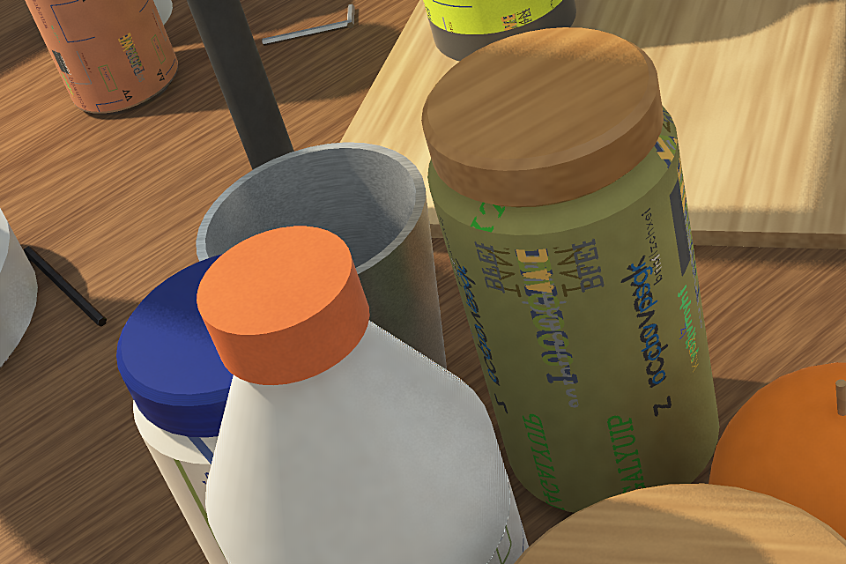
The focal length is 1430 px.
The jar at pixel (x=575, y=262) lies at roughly 355 millimeters from the camera.
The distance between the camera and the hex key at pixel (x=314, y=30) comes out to 679 millimeters.
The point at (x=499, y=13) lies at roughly 596 millimeters from the camera.
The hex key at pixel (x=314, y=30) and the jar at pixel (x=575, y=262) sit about 355 millimeters from each other.
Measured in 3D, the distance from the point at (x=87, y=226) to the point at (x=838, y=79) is 310 millimeters.
